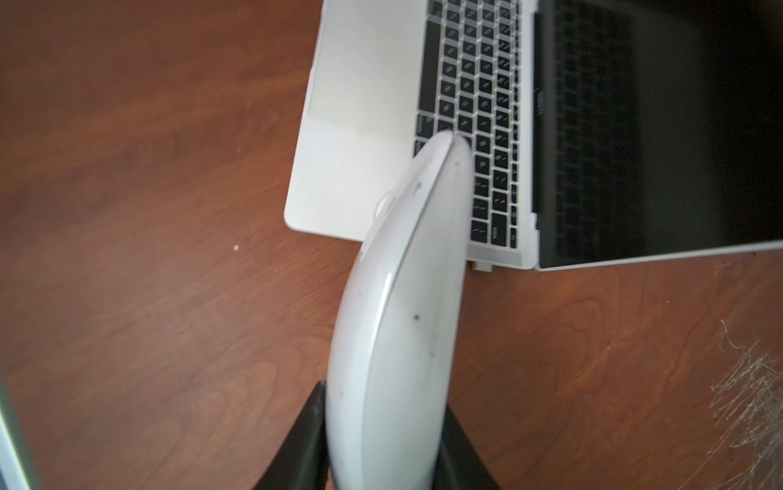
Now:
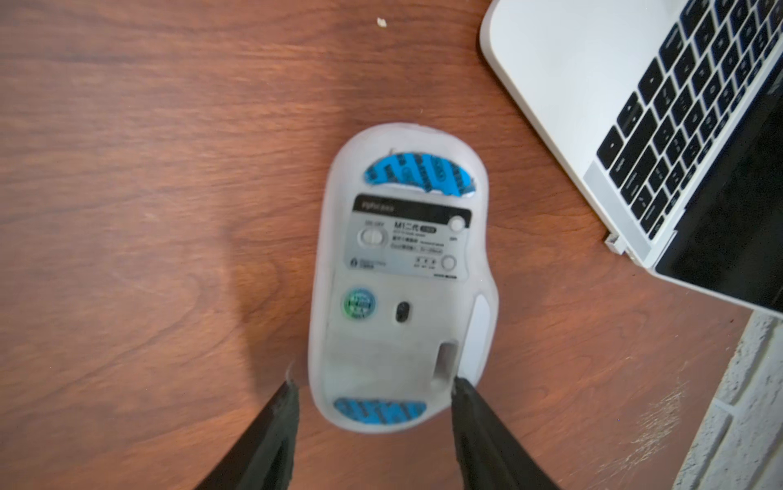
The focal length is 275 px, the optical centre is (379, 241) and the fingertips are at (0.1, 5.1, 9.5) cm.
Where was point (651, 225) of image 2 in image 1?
[505, 239]
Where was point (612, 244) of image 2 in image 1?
[476, 269]
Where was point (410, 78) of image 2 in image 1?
[262, 259]
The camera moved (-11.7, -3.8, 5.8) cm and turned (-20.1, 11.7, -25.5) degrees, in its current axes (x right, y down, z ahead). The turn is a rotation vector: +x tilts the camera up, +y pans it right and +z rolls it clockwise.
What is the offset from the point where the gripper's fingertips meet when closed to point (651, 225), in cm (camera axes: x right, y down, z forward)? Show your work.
In image 1: (505, 239)
Lens distortion: small
Corrected for the turn = (505, 239) rotated by (20.1, -11.7, 25.5) degrees = (456, 187)
Disparity in x = 456 - 651 = -195 px
Pixels from centre = 456 - 379 = 77 px
Depth = (focal length * move right - pixels from centre * move ahead) / disparity = (275 * (-11.7) - 77 * 5.8) / (-195) = (-3217.5 - 446.6) / (-195) = -3664.1 / (-195) = 18.8 cm
Right of the camera = (x - centre x) * depth / focal length = (651 - 379) * 18.8 / 275 = 18.6 cm
Down from the camera = (y - centre y) * depth / focal length = (225 - 241) * 18.8 / 275 = -1.1 cm
Offset = (right, down, depth) - fingertips = (18.6, -1.1, 18.8) - (0.1, 5.1, 9.5) = (18.5, -6.2, 9.3) cm
Between the fingers? no
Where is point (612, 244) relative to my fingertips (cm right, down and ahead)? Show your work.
In image 1: (476, 269)
Lens distortion: small
Corrected for the turn = (476, 269) rotated by (20.1, -11.7, 25.5) degrees = (418, 201)
Disparity in x = 418 - 612 = -194 px
Pixels from centre = 418 - 379 = 39 px
Depth = (focal length * move right - pixels from centre * move ahead) / disparity = (275 * (-11.7) - 39 * 5.8) / (-194) = (-3217.5 - 226.2) / (-194) = -3443.7 / (-194) = 17.8 cm
Right of the camera = (x - centre x) * depth / focal length = (612 - 379) * 17.8 / 275 = 15.1 cm
Down from the camera = (y - centre y) * depth / focal length = (244 - 241) * 17.8 / 275 = 0.2 cm
Offset = (right, down, depth) - fingertips = (15.1, 0.2, 17.8) - (0.1, 5.1, 9.5) = (15.0, -4.9, 8.3) cm
Between the fingers? no
